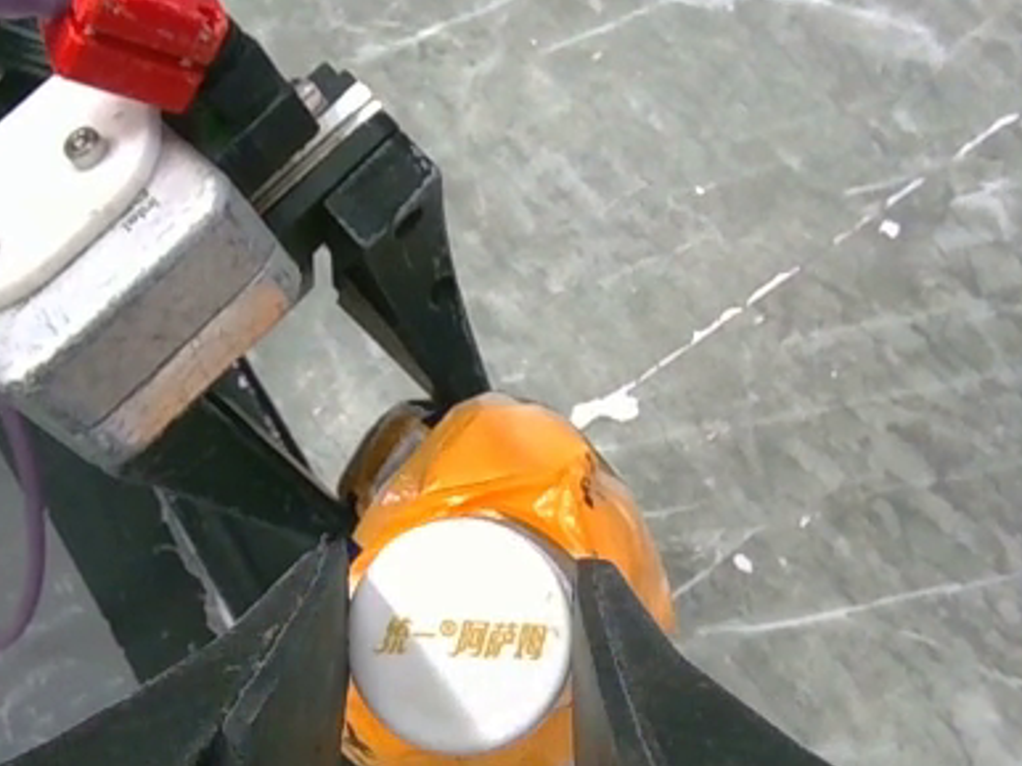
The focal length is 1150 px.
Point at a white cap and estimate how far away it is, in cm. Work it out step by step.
Position in the image: (456, 640)
Endpoints: (460, 518), (460, 754)
Apparent span = 754 − 518 = 236 px
Physical span ≈ 3.0 cm
Depth = focal length × physical span / apparent span = 1150 × 3.0 / 236 = 14.6 cm
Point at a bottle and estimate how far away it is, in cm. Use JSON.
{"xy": [456, 714], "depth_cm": 14.5}
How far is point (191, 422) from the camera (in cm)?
22.0
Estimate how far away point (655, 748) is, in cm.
8.4
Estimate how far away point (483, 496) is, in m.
0.171
